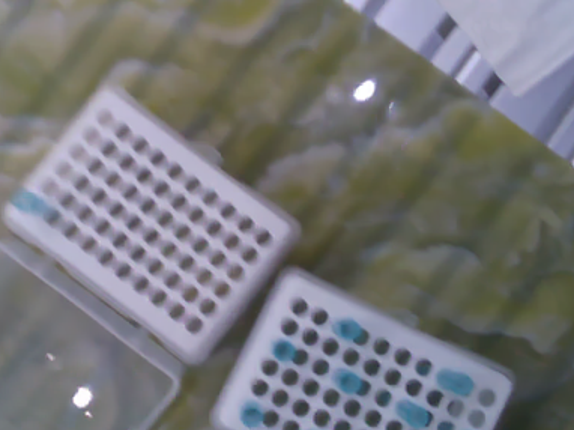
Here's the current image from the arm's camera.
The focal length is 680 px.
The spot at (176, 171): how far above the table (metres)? 0.053 m
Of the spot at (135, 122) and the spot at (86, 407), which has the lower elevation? the spot at (86, 407)
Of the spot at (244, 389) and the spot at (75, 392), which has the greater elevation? the spot at (244, 389)
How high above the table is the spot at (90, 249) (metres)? 0.054 m
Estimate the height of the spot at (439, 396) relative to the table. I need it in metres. 0.056 m
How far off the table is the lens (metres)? 0.370 m
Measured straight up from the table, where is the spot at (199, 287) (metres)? 0.057 m
